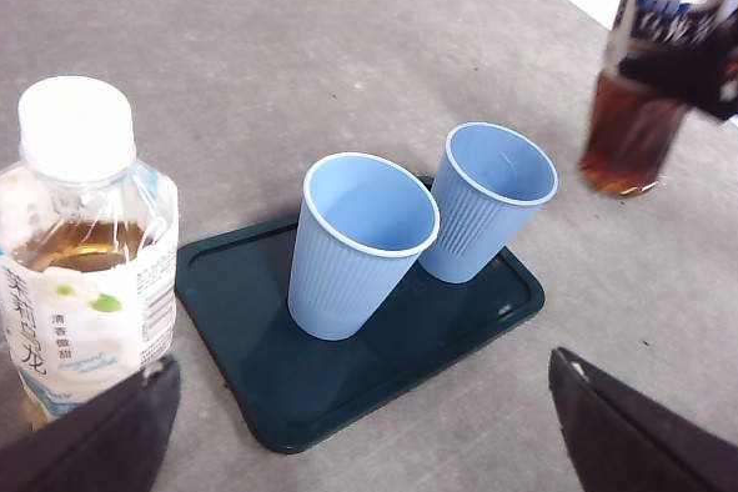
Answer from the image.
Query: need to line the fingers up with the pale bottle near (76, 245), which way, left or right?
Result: left
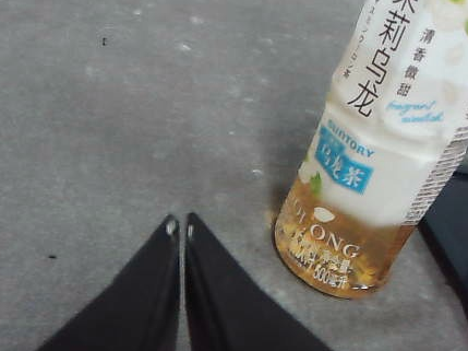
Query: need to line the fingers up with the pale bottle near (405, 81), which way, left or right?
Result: right
